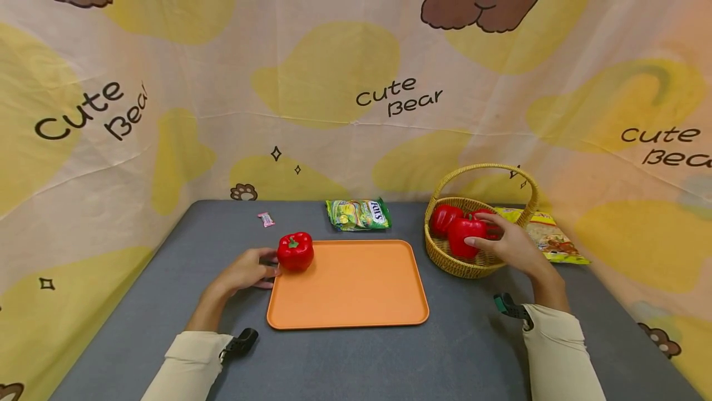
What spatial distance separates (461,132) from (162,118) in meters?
0.644

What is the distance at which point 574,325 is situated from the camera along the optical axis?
1.259ft

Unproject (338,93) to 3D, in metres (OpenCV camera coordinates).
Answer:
(-0.046, -0.250, 0.556)

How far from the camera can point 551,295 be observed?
40.3 centimetres

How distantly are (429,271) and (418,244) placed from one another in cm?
7.9

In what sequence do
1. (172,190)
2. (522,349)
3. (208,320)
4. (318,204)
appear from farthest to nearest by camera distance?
(318,204), (172,190), (522,349), (208,320)

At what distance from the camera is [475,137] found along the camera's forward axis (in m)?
0.635

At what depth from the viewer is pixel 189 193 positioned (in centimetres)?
70.0

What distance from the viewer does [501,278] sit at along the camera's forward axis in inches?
23.48

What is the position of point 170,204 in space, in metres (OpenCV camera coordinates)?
(-0.447, 0.013, 0.619)

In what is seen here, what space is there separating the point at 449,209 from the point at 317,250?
1.120 feet

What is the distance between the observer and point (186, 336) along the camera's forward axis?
1.223 feet

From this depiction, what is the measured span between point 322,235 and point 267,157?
0.851ft

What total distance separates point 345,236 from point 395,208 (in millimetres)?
188

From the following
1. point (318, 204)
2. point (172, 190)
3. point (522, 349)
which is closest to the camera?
point (522, 349)

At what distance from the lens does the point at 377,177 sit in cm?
72.0

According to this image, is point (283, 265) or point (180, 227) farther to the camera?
point (180, 227)

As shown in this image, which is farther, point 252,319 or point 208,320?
point 252,319

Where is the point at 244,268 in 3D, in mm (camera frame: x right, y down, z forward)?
(-206, 135, 469)

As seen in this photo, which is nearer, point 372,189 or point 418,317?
point 418,317

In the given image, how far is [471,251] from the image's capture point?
1.728 ft

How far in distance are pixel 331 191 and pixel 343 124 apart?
22.5cm

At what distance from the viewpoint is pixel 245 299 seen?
1.710ft
